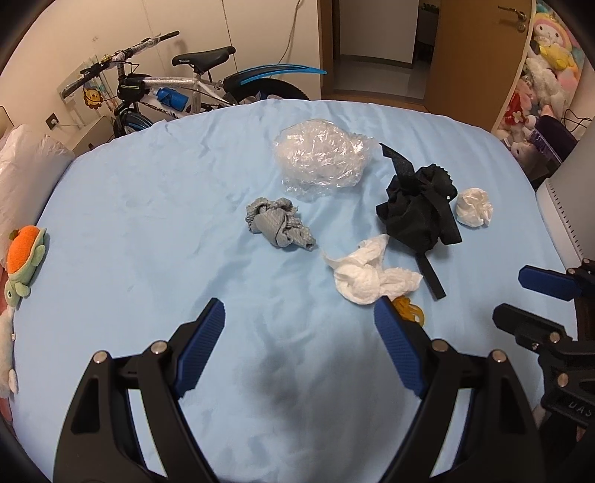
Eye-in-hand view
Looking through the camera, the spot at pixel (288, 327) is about 21 centimeters away.
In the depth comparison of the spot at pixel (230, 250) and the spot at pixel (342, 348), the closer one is the spot at pixel (342, 348).
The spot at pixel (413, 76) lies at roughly 180 centimeters from the camera.
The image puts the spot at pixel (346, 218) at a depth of 27 centimeters.
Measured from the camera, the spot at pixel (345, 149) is 26 centimeters away.
